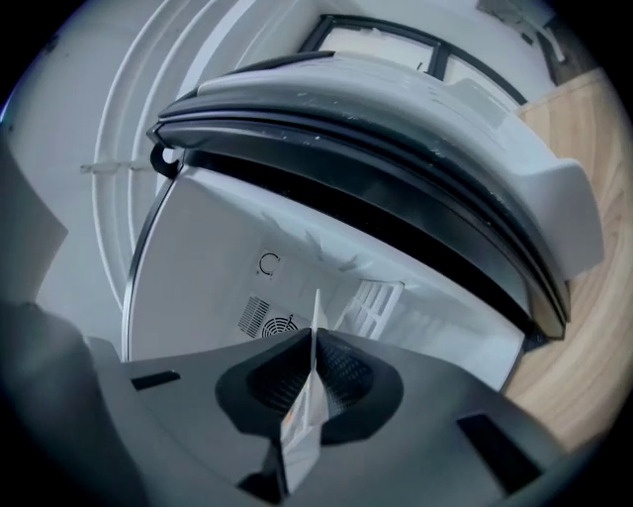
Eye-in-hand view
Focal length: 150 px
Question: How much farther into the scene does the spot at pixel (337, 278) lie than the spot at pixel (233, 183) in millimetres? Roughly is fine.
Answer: approx. 180 millimetres

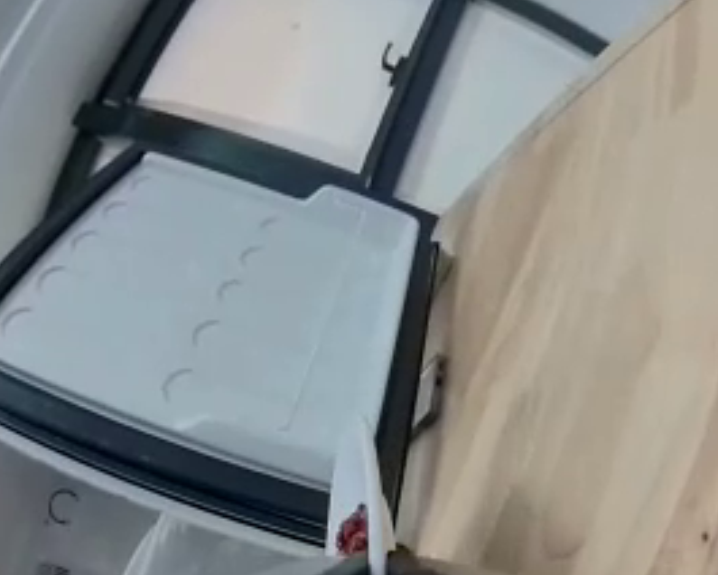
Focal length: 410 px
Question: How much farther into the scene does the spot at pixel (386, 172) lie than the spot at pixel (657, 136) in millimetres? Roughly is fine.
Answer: approx. 949 millimetres

